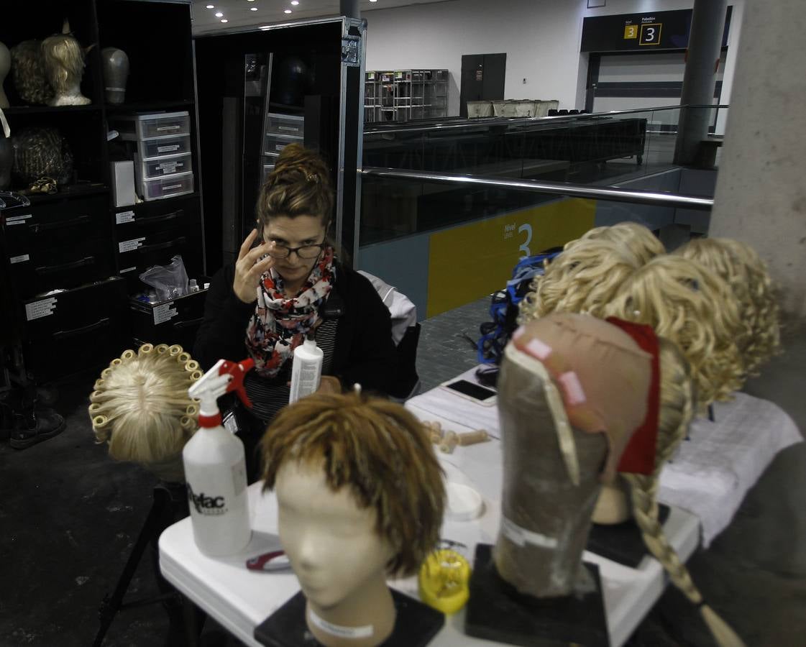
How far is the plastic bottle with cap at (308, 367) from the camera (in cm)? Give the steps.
Opposite edges: (306, 338), (298, 399)
Real size ≈ 10.8 cm
Apparent size = √((306 - 298)² + (399 - 338)²) = 62 px
Focal length ≈ 630 px
Distance = focal length · real size / apparent size = 630 · 10.8 / 62 = 109.7 cm
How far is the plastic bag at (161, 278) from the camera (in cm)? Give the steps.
Opposite edges: (140, 280), (182, 259)
Real size ≈ 25.3 cm
Apparent size = √((182 - 140)² + (280 - 259)²) = 47 px
Distance = focal length · real size / apparent size = 630 · 25.3 / 47 = 339.1 cm
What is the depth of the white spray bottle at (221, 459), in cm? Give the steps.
Opposite edges: (220, 360), (219, 559)
Real size ≈ 26.7 cm
Apparent size = √((220 - 219)² + (559 - 360)²) = 199 px
Distance = focal length · real size / apparent size = 630 · 26.7 / 199 = 84.5 cm
